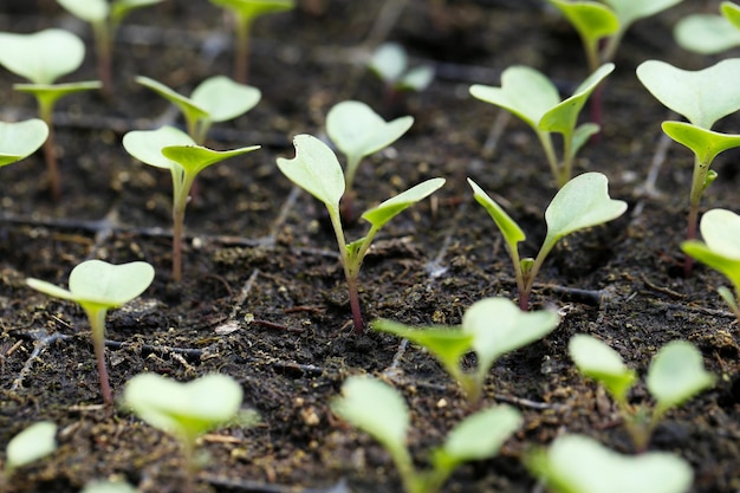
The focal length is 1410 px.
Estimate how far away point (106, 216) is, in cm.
35.1
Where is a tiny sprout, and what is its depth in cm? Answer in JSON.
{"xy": [330, 192], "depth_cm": 29.1}
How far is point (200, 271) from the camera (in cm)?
32.9
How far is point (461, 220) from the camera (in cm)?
34.0
